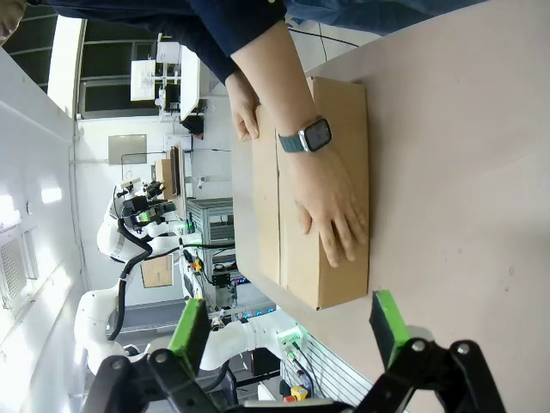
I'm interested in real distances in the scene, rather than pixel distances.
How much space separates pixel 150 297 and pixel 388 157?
578.1cm

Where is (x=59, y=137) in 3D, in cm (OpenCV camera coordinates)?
(-336.2, -117.4, 392.6)

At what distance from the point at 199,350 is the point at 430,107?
382 millimetres

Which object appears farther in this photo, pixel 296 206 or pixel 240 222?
pixel 240 222

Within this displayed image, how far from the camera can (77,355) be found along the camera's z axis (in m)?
3.374

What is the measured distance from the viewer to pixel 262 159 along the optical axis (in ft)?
1.975

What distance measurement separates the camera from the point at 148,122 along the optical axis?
17.053 ft

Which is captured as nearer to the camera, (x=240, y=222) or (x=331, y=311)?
(x=331, y=311)

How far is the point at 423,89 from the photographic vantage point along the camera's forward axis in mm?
360

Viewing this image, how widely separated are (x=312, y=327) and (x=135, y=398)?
63.6cm

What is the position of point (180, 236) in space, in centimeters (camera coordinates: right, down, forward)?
(-73.4, 18.1, 233.0)

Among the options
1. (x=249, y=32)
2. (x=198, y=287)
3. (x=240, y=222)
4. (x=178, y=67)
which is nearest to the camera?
(x=249, y=32)

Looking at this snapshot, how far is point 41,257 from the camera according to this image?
9.554 ft

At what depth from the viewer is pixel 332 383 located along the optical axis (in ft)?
2.847

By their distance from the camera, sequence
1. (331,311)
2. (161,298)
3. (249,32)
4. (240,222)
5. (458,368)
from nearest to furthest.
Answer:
(458,368) < (249,32) < (331,311) < (240,222) < (161,298)

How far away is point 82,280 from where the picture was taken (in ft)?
15.446

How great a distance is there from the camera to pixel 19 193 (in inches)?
95.88

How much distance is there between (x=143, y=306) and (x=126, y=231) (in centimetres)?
521.2

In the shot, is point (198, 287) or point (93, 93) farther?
point (93, 93)

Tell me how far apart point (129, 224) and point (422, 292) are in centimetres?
78.3

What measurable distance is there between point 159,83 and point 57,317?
3.599 m

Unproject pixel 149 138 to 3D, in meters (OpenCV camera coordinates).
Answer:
(-2.299, -1.348, 5.271)

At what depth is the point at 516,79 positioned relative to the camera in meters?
0.238
